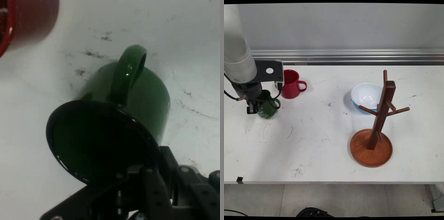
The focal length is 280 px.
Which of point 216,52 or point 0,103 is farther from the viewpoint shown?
point 0,103

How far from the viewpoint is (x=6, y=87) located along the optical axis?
323 millimetres

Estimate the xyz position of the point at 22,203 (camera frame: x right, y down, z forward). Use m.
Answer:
(-0.126, 0.135, 0.401)

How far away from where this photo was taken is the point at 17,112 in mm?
334

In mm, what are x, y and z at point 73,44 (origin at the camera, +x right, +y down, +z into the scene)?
(-37, -66, 280)

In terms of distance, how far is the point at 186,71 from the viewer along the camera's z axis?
0.860 feet

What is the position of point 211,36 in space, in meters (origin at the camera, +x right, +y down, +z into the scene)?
(0.089, -0.064, 0.244)

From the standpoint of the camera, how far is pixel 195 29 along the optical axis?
0.244 metres

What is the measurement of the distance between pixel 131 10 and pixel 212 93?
108 mm

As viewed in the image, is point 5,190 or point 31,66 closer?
point 31,66

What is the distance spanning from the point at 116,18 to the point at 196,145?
15.4 cm

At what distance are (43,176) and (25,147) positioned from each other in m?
0.047

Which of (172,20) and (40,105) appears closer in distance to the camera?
(172,20)

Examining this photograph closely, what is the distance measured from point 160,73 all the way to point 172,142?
8.0 cm

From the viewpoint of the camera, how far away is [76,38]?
10.85 inches

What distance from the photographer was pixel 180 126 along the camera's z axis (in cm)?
29.0

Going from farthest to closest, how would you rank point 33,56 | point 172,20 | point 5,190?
point 5,190, point 33,56, point 172,20

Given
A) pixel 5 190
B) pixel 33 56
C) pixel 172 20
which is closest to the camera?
pixel 172 20

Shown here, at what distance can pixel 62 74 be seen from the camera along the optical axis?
298 mm

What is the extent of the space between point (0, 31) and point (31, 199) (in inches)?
9.23

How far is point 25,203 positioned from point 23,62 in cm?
21.1

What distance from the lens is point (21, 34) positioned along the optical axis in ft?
0.686

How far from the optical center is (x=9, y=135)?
1.158ft
